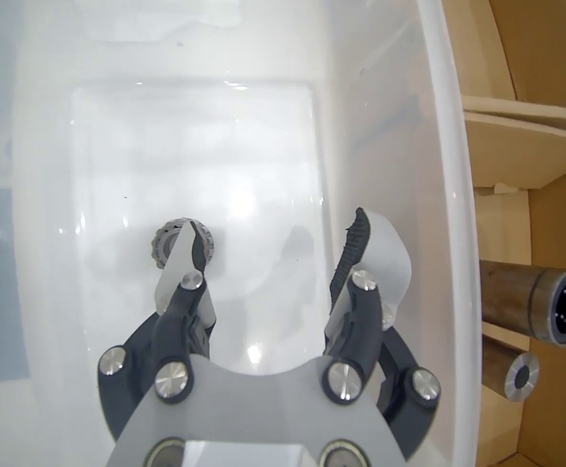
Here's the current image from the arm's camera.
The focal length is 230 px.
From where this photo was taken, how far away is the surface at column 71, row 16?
It's 0.13 m away.
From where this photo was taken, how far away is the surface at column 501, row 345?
It's 0.17 m away.
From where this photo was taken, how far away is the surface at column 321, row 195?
It's 0.17 m away.
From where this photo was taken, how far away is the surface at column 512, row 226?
It's 0.21 m away.
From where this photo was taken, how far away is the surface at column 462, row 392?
It's 0.09 m away.
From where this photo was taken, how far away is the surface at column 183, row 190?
It's 0.15 m away.
